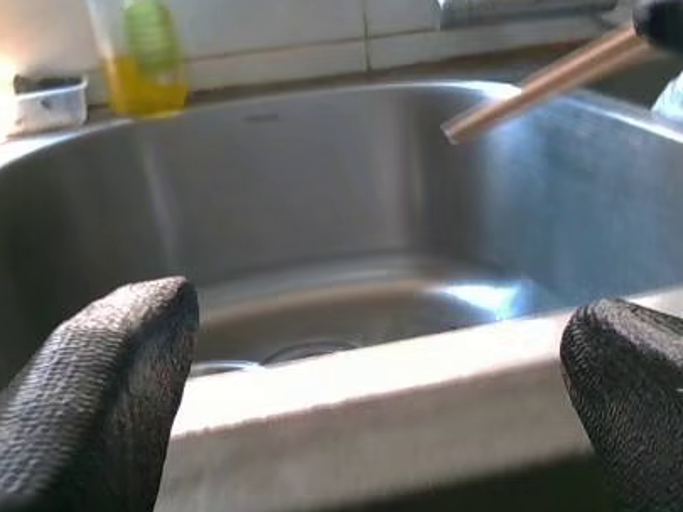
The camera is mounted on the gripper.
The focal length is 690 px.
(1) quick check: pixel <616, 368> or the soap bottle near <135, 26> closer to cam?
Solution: Pixel <616, 368>.
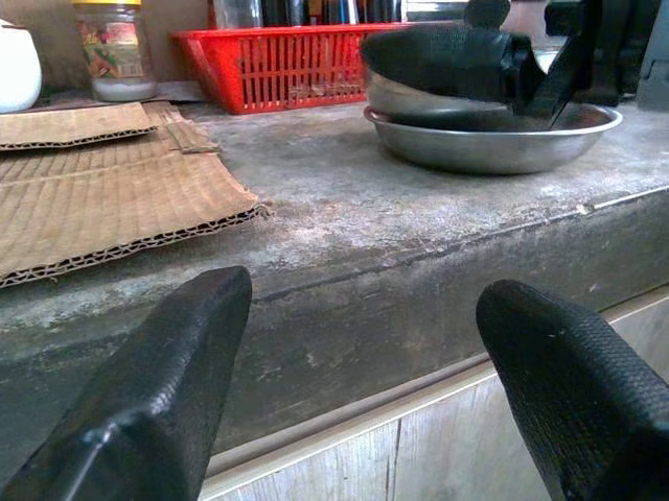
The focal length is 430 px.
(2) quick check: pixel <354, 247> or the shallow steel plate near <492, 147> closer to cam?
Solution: Pixel <354, 247>.
